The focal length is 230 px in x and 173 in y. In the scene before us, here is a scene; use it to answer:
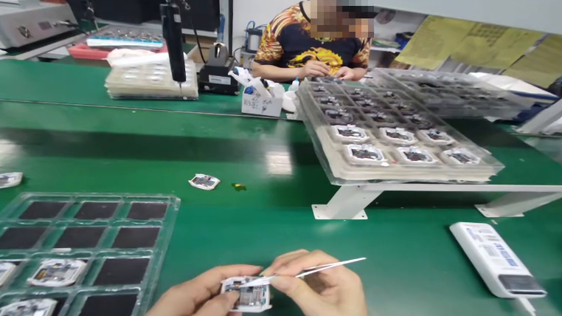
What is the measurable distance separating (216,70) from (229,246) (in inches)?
26.01

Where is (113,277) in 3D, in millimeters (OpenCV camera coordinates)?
(-217, 204, 280)

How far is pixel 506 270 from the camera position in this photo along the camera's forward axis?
34.6 centimetres

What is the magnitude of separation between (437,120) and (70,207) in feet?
2.093

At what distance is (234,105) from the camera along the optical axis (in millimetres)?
732

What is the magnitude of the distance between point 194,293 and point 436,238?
16.47 inches

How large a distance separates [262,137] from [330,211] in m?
0.424

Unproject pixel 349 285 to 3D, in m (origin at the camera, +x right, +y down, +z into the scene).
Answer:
(0.061, 0.153, 0.201)

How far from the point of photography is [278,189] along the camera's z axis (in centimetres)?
45.3

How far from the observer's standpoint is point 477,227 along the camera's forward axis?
41.2 cm

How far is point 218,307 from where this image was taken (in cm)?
18.4

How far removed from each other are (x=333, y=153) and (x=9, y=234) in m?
0.468

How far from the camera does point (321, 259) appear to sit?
206 millimetres

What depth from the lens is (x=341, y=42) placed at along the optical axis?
1065 mm

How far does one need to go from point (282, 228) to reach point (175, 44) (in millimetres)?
587

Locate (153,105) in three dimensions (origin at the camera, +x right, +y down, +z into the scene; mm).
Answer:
(-379, -206, 703)

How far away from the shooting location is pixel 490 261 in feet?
1.172

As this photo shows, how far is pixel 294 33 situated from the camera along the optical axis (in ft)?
3.307
